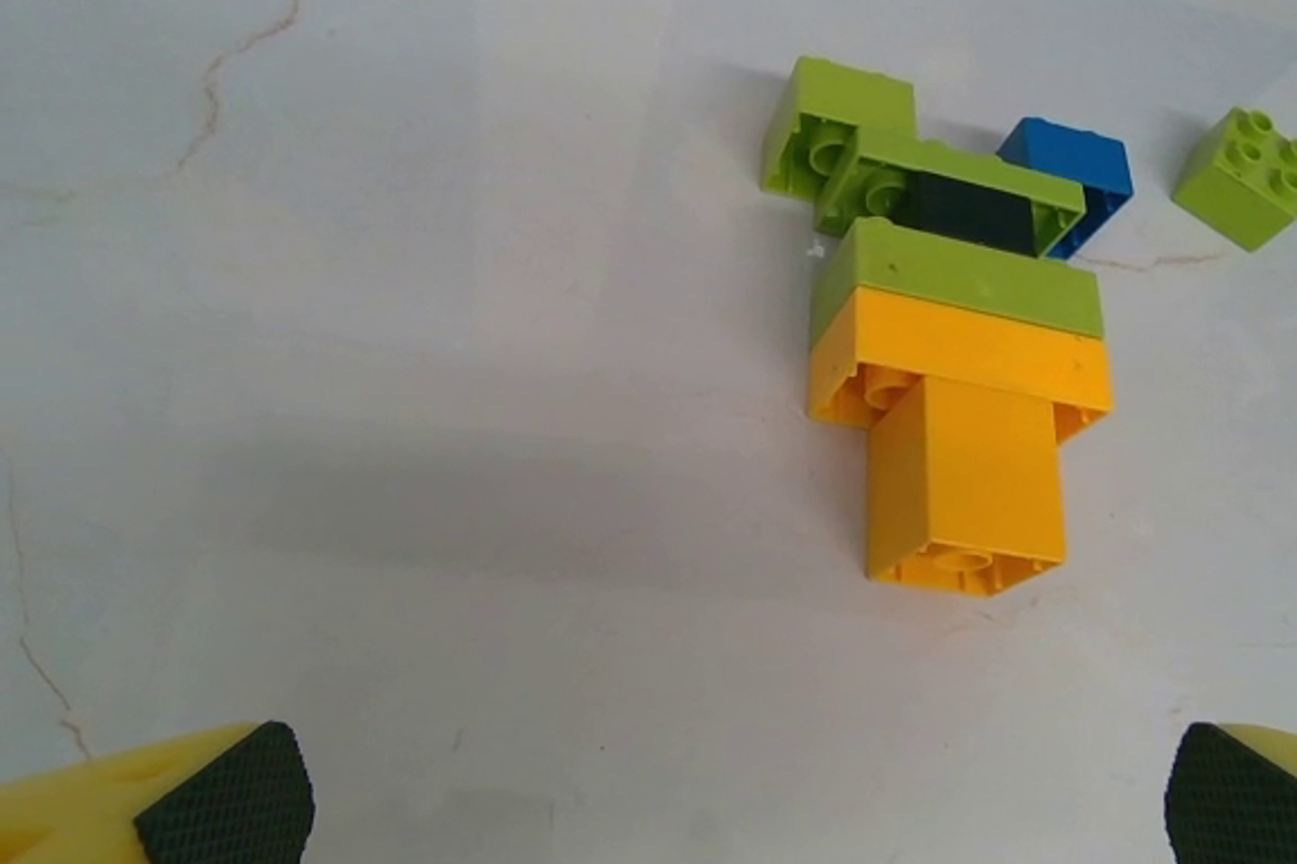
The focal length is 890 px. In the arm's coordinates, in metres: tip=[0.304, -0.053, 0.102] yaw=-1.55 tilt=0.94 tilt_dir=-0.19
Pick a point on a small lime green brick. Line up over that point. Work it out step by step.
Small lime green brick: pixel (1246, 179)
Going straight down, the gripper lands at: (614, 818)
Offset right in the picture ≈ 0.181 m
Offset up in the picture ≈ 0.178 m
Picture right, in the arm's axes = (cos(yaw), sin(yaw)) = (cos(-1.55), sin(-1.55)) = (0.021, -1.000)
Picture up, in the arm's axes = (-sin(yaw), cos(yaw)) = (1.000, 0.021)
Move = offset right × picture right + offset up × picture up = 0.181 × (0.021, -1.000) + 0.178 × (1.000, 0.021) = (0.182, -0.177) m
New position = tip + move = (0.304, -0.053) + (0.182, -0.177) = (0.486, -0.230) m
Length of the move = √(0.182² + (-0.177)²) = 0.254 m
Lined up before the move (within 0.02 m)? 0.254 ≥ 0.02, so no
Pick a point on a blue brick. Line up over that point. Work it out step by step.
Blue brick: pixel (1040, 145)
Going straight down, the gripper lands at: (614, 818)
Offset right in the picture ≈ 0.098 m
Offset up in the picture ≈ 0.160 m
Picture right, in the arm's axes = (cos(yaw), sin(yaw)) = (cos(-1.55), sin(-1.55)) = (0.021, -1.000)
Picture up, in the arm's axes = (-sin(yaw), cos(yaw)) = (1.000, 0.021)
Move = offset right × picture right + offset up × picture up = 0.098 × (0.021, -1.000) + 0.160 × (1.000, 0.021) = (0.162, -0.095) m
New position = tip + move = (0.304, -0.053) + (0.162, -0.095) = (0.466, -0.148) m
Length of the move = √(0.162² + (-0.095)²) = 0.188 m
Lined up before the move (within 0.02 m)? 0.188 ≥ 0.02, so no
